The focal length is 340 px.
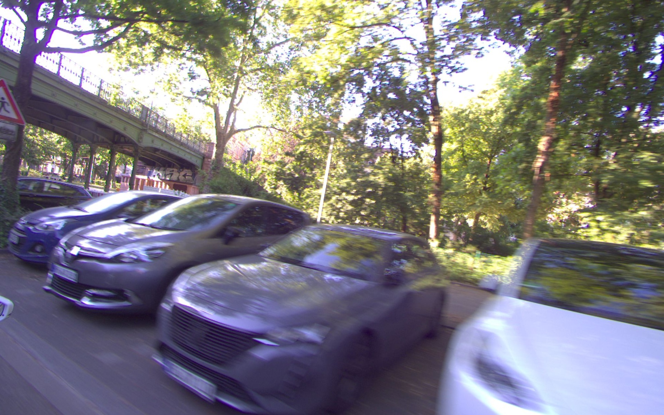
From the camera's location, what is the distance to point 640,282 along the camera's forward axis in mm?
3352

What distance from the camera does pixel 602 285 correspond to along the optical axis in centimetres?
481

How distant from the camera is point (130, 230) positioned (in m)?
4.19

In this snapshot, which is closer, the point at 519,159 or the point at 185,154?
the point at 519,159

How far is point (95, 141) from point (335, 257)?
114ft

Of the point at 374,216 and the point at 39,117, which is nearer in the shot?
the point at 374,216

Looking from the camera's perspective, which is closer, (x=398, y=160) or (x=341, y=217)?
(x=341, y=217)

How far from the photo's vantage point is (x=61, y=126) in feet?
88.4

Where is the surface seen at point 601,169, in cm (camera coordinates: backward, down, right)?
(-1182, -158, 929)

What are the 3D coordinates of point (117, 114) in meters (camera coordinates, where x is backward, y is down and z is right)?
(-22.92, -6.60, -14.50)

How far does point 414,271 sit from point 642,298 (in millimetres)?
2158

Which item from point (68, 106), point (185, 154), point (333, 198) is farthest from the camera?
point (185, 154)

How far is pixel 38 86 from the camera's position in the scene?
16798 mm

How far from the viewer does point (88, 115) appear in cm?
2041

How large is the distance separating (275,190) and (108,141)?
17.9 meters

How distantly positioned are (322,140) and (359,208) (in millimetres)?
5604

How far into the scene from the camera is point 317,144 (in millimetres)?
17578

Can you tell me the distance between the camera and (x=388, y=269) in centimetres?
361

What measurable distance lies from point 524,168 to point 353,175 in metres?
7.02

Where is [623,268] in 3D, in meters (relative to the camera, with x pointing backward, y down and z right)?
(-2.78, 0.40, 2.36)

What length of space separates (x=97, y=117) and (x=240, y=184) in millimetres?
9675

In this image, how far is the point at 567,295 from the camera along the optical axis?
347 cm

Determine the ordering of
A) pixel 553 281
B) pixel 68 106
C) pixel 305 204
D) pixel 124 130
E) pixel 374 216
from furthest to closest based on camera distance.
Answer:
1. pixel 124 130
2. pixel 68 106
3. pixel 305 204
4. pixel 374 216
5. pixel 553 281
